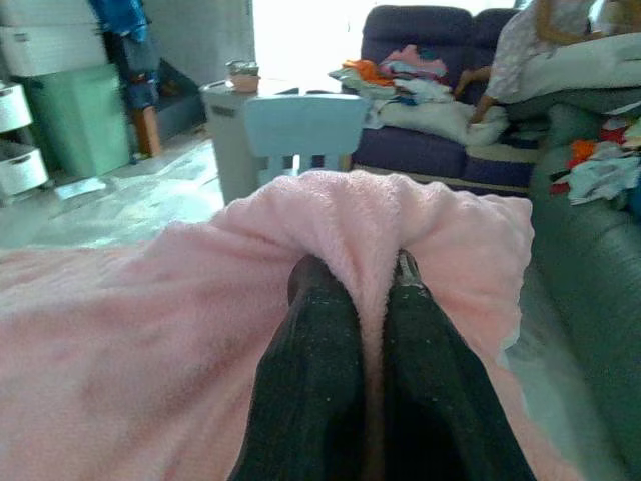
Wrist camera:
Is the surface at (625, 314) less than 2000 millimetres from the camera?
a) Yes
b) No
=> a) Yes
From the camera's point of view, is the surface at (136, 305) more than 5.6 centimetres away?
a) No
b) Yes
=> b) Yes
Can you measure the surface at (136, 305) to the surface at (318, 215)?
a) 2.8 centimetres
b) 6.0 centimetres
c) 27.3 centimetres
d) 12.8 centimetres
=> b) 6.0 centimetres
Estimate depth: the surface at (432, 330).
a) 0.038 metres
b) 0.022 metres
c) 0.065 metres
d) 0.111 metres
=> c) 0.065 metres
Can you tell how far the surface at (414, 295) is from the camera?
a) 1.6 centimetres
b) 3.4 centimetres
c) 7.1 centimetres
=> c) 7.1 centimetres
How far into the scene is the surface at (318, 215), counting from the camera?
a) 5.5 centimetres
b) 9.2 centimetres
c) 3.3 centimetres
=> b) 9.2 centimetres
